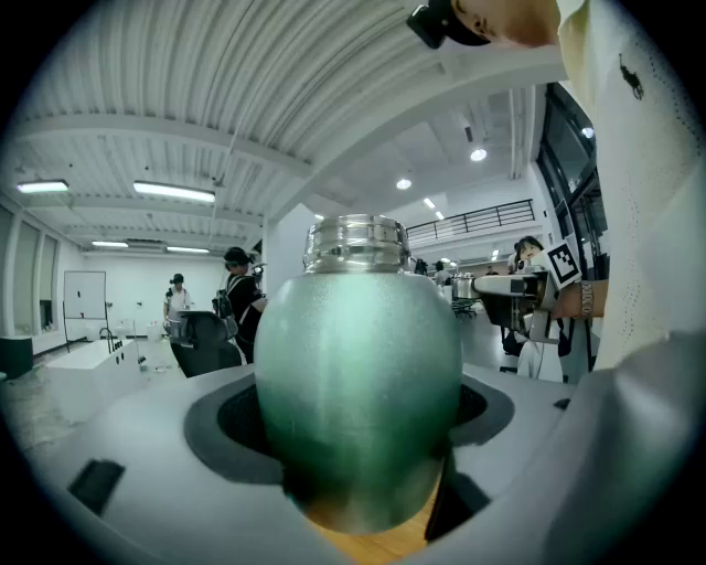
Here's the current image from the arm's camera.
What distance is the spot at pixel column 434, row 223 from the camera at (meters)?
About 5.42 m.

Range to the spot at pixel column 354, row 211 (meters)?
About 5.09 m.

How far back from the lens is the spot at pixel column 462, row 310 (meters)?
About 4.31 m.

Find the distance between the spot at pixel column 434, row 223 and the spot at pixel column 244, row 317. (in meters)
About 6.09 m.

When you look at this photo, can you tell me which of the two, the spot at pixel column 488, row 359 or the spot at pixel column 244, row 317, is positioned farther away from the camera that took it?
The spot at pixel column 488, row 359.

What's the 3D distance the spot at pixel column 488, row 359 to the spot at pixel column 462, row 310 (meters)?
About 2.96 m.

